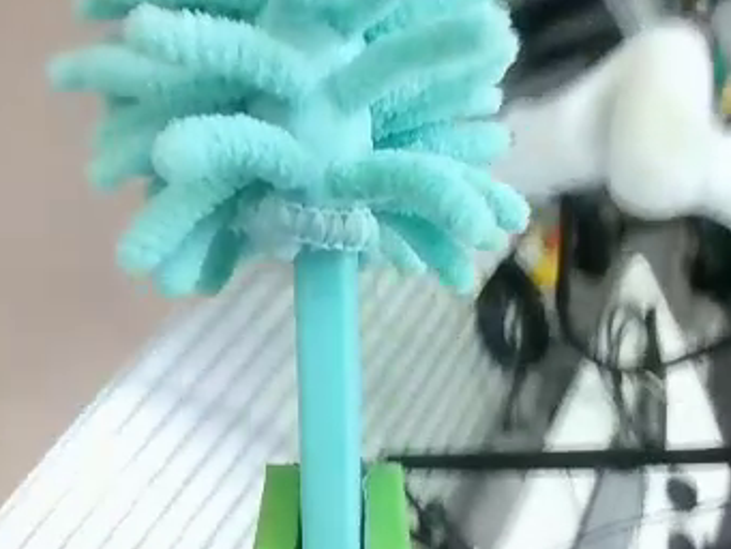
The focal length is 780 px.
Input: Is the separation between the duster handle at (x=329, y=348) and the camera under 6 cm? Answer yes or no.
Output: No
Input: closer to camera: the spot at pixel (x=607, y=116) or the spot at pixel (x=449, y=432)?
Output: The spot at pixel (x=607, y=116)
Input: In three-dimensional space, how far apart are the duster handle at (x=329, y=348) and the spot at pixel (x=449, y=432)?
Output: 91.9 cm
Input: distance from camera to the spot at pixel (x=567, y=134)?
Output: 87.4 cm
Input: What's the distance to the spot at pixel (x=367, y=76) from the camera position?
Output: 11.0 cm
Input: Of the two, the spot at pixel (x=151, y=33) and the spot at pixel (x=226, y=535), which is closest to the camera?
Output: The spot at pixel (x=151, y=33)
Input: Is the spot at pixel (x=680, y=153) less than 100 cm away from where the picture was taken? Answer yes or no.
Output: Yes
